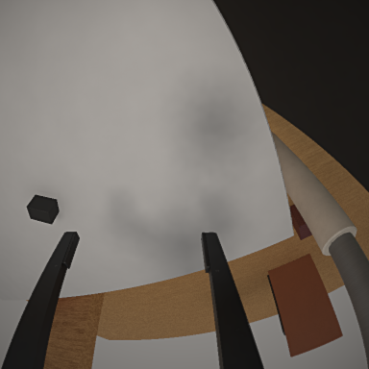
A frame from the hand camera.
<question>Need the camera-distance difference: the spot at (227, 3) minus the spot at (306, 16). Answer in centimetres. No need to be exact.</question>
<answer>Approx. 26 centimeters</answer>
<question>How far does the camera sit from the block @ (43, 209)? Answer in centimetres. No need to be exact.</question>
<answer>Approx. 24 centimeters</answer>
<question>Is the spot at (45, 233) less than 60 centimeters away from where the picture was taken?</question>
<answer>Yes</answer>
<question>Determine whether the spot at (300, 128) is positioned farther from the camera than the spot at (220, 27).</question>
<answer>Yes</answer>
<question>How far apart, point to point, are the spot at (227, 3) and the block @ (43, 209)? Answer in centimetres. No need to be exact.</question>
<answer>Approx. 77 centimeters</answer>
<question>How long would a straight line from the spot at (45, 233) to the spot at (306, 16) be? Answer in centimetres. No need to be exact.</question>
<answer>Approx. 61 centimeters</answer>
